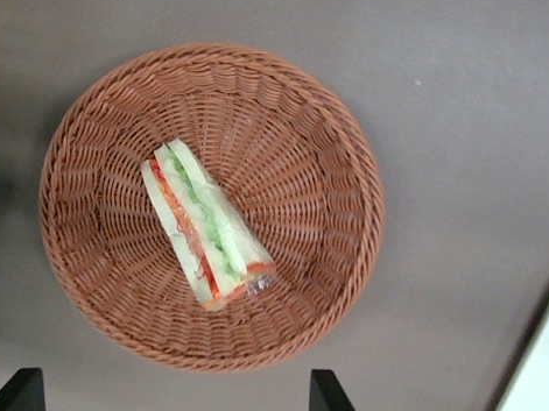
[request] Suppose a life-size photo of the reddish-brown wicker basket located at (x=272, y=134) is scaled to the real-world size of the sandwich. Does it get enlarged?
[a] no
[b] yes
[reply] a
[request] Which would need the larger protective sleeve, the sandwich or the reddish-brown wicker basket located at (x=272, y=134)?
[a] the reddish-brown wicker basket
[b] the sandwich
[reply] a
